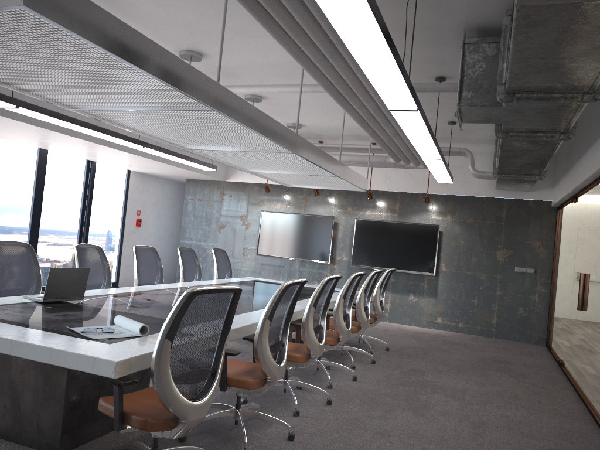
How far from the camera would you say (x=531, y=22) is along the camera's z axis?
8.85 ft

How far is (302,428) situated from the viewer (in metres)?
3.97

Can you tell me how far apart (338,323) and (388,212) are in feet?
17.1

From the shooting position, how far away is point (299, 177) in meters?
7.49

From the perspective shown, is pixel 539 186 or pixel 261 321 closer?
pixel 261 321

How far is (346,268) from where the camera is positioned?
408 inches

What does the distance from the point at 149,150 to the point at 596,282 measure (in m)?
5.74

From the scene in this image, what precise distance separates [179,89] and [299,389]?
3071 millimetres

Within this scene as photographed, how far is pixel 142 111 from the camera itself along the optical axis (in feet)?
13.3

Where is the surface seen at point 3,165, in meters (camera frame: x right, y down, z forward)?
(-4.82, -0.97, 8.43)

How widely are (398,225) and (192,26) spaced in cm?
608

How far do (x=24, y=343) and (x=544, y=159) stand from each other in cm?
581

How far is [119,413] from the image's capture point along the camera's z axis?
266 centimetres

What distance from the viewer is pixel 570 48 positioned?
2.98 metres

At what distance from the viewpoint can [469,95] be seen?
4.34 m

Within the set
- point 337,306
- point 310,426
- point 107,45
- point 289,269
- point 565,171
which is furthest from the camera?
point 289,269

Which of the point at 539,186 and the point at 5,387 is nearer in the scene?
the point at 5,387

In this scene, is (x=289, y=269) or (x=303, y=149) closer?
(x=303, y=149)

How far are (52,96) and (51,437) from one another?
2377 mm

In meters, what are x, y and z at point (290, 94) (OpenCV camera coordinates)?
(-0.12, -1.75, 6.96)

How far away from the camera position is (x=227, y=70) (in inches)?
243

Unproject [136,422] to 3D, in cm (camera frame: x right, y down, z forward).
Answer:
(-83, 100, 263)

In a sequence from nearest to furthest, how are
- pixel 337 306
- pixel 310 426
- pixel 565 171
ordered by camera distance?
pixel 310 426, pixel 337 306, pixel 565 171
